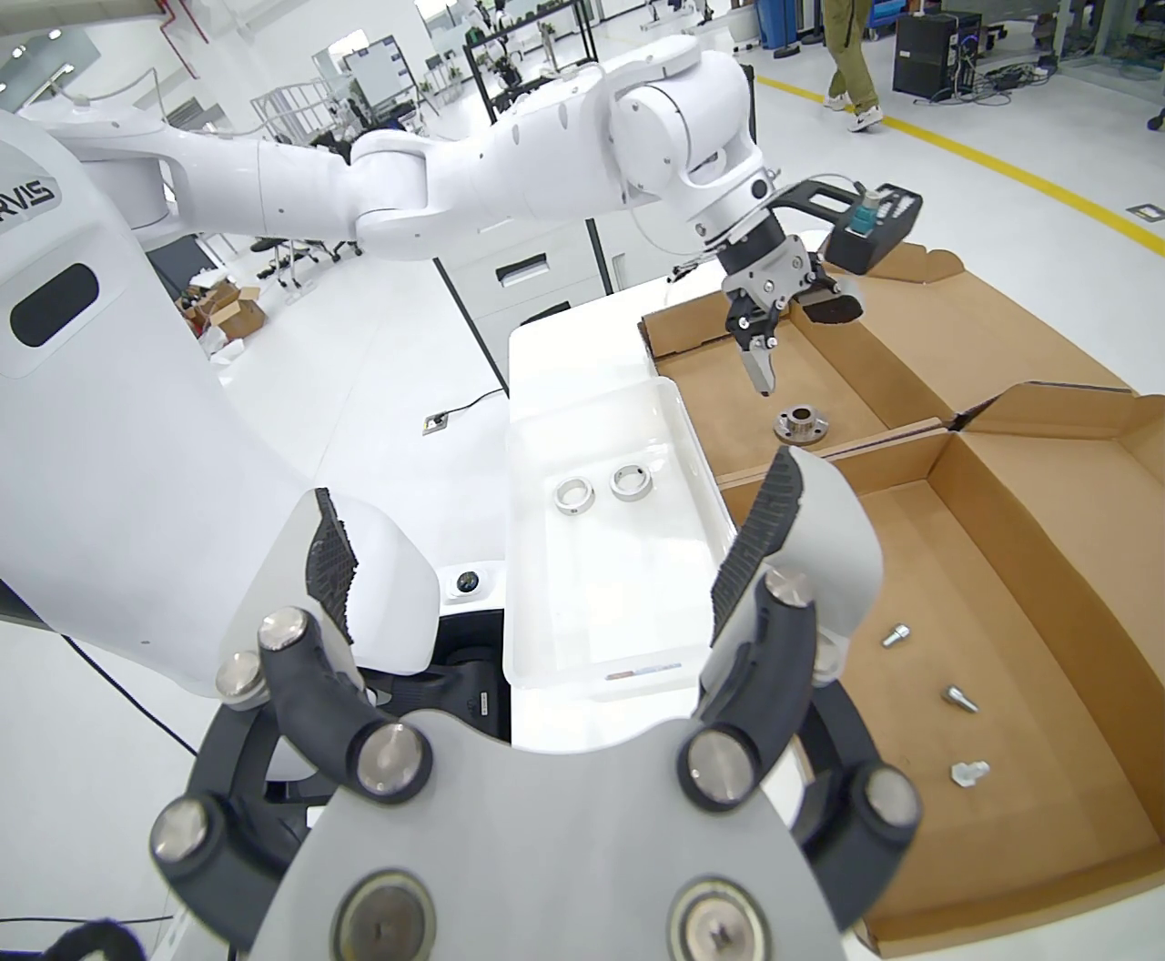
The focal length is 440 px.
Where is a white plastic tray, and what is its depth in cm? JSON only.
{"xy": [608, 589], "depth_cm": 44.7}
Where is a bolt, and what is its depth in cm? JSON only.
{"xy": [179, 829], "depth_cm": 5.4}
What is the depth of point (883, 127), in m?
2.526
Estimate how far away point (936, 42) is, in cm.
242.5
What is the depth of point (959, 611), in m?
0.328
